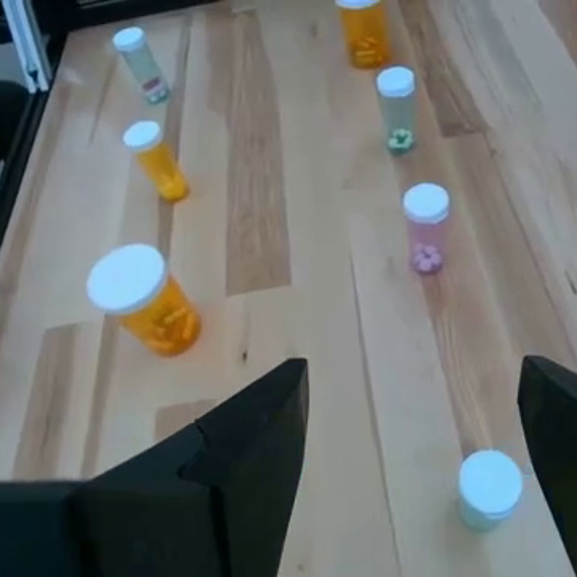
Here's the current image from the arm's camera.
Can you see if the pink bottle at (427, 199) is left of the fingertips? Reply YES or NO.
NO
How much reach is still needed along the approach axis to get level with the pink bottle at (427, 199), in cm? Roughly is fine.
About 21 cm along the axis.
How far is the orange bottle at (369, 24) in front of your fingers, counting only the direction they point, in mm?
Close to 404 mm.
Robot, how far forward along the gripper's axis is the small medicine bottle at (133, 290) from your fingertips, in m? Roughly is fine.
0.17 m forward.
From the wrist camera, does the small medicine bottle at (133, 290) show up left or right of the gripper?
I'm going with left.
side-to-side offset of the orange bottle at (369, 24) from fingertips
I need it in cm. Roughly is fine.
I'd say 1 cm to the left.
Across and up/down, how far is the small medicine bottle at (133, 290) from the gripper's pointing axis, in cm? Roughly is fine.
Shift 14 cm to the left and 5 cm down.
